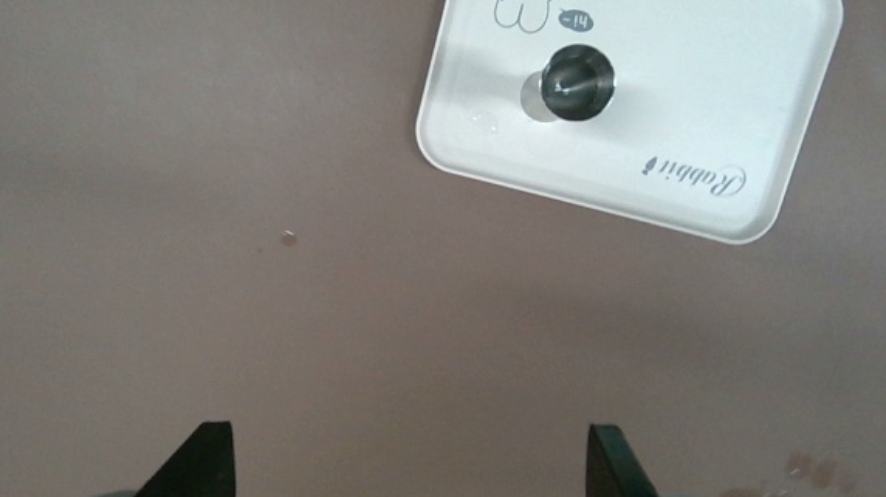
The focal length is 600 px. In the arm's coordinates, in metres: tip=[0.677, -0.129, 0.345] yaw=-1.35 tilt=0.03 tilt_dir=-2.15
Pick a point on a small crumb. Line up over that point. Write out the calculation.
Small crumb: pixel (287, 239)
Where the gripper would land: (426, 262)
Gap right in the image ≈ -0.115 m
Gap up in the image ≈ 0.023 m
Image right, in the arm's axes = (cos(yaw), sin(yaw)) = (cos(-1.35), sin(-1.35)) = (0.219, -0.976)
Image up, in the arm's axes = (-sin(yaw), cos(yaw)) = (0.976, 0.219)
Move = gap right × image right + gap up × image up = -0.115 × (0.219, -0.976) + 0.023 × (0.976, 0.219) = (-0.003, 0.117) m
New position = tip + move = (0.677, -0.129) + (-0.003, 0.117) = (0.674, -0.012) m
Length of the move = √((-0.003)² + 0.117²) = 0.117 m
Lined up before moving (within 0.02 m)? 0.117 ≥ 0.02, so no
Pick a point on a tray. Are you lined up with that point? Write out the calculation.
Tray: pixel (482, 119)
Where the gripper would land: (426, 262)
Gap right in the image ≈ 0.049 m
Gap up in the image ≈ 0.117 m
Image right, in the arm's axes = (cos(yaw), sin(yaw)) = (cos(-1.35), sin(-1.35)) = (0.219, -0.976)
Image up, in the arm's axes = (-sin(yaw), cos(yaw)) = (0.976, 0.219)
Move = gap right × image right + gap up × image up = 0.049 × (0.219, -0.976) + 0.117 × (0.976, 0.219) = (0.125, -0.022) m
New position = tip + move = (0.677, -0.129) + (0.125, -0.022) = (0.802, -0.151) m
Length of the move = √(0.125² + (-0.022)²) = 0.127 m
Lined up (within 0.02 m)? 0.127 ≥ 0.02, so no
